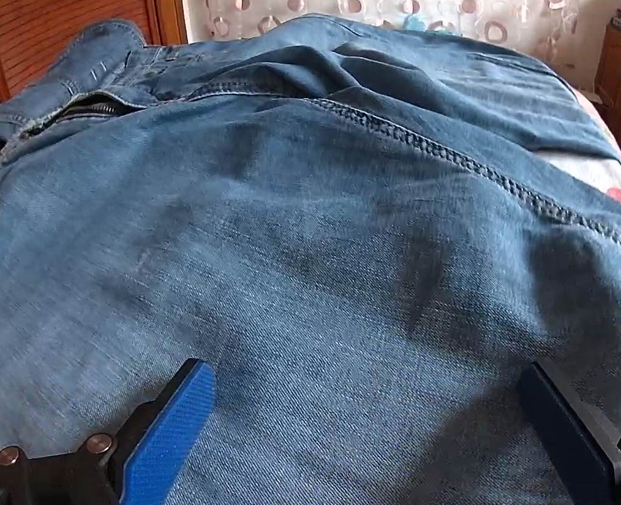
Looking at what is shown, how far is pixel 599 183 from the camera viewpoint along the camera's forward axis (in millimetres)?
186

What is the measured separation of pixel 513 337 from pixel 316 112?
0.149m

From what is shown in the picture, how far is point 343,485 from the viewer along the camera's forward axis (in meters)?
0.094

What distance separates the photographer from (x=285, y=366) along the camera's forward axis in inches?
4.66

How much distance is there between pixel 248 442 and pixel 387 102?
182mm

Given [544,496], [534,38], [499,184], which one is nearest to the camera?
[544,496]

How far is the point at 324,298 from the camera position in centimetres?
13.2

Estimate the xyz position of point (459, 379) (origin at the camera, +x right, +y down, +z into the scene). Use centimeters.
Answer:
(4.6, 4.0, 10.9)

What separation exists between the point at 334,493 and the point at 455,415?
43 mm

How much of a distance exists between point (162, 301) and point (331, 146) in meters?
0.106

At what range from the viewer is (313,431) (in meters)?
0.105

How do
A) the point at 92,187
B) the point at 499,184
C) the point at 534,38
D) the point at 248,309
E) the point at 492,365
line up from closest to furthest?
the point at 492,365
the point at 248,309
the point at 499,184
the point at 92,187
the point at 534,38

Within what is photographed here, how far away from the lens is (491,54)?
0.349m

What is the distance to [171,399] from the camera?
0.295ft

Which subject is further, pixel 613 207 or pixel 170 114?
pixel 170 114

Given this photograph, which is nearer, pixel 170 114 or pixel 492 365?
pixel 492 365

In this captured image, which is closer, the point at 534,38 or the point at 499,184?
the point at 499,184

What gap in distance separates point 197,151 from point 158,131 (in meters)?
0.044

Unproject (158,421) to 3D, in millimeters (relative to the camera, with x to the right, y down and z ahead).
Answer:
(-38, 40, 81)

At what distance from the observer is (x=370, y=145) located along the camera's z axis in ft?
0.584

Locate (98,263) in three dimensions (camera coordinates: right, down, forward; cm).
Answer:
(-9.6, 0.4, 15.2)

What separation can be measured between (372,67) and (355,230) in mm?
157

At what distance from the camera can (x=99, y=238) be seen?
162 mm
